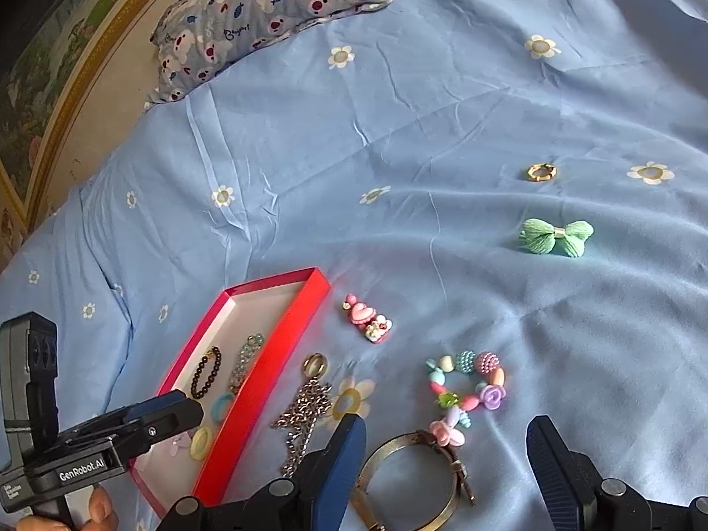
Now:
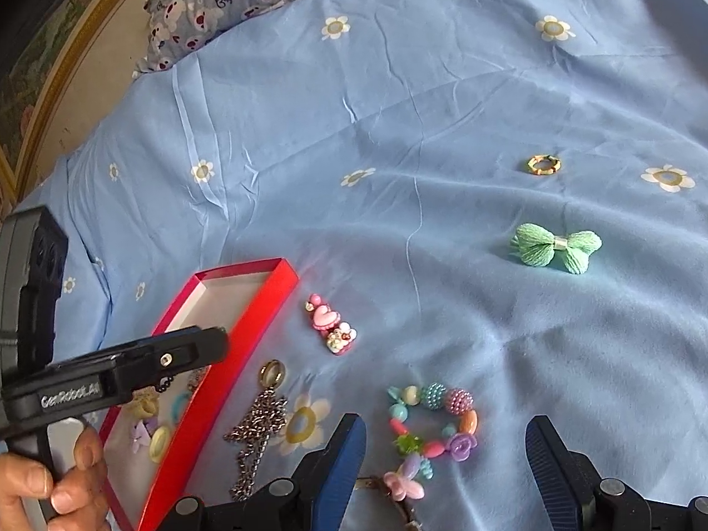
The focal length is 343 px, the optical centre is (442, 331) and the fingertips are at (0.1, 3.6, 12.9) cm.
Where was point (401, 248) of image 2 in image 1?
[426, 250]
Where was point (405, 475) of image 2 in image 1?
[447, 424]
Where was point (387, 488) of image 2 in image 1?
[433, 437]
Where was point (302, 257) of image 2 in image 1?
[332, 266]
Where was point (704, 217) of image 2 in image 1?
[683, 202]
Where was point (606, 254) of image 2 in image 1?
[599, 239]
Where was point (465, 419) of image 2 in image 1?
[493, 375]
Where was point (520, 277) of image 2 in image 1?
[529, 263]
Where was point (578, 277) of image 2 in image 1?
[576, 259]
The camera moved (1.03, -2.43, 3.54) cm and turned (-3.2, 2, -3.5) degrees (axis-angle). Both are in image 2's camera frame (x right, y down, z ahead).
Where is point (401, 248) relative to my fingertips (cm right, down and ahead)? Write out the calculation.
Same point in image 1: (426, 250)
Lens distortion: small
Corrected for the turn = (426, 250) rotated by (3.2, -2, 3.5) degrees = (419, 228)
Disparity in y = 228 - 248 = -20 px
Pixels from centre = 228 - 331 = -103 px
Depth = (focal length * move down - pixels from centre * move ahead) / disparity = (343 * (-2.43) - (-103) * 3.54) / (-20) = (-833.49 - (-364.62)) / (-20) = -468.87 / (-20) = 23.4 cm
Right of the camera ≈ -2.9 cm
Down from the camera ≈ -5.8 cm
Offset = (right, down, depth) - fingertips = (-2.9, -5.8, 23.4) - (0.1, 3.6, 12.9) = (-3.0, -9.4, 10.5) cm
Would closing now pinch that exact spot? no
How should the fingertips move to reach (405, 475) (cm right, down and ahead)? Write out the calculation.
Same point in image 1: (447, 424)
Lens distortion: too large to triangulate
Estimated depth ≈ 13.7 cm
Right of the camera ≈ -1.6 cm
Down from the camera ≈ 6.1 cm
Offset = (right, down, depth) - fingertips = (-1.6, 6.1, 13.7) - (0.1, 3.6, 12.9) = (-1.7, 2.5, 0.8) cm
Would closing now pinch that exact spot? no
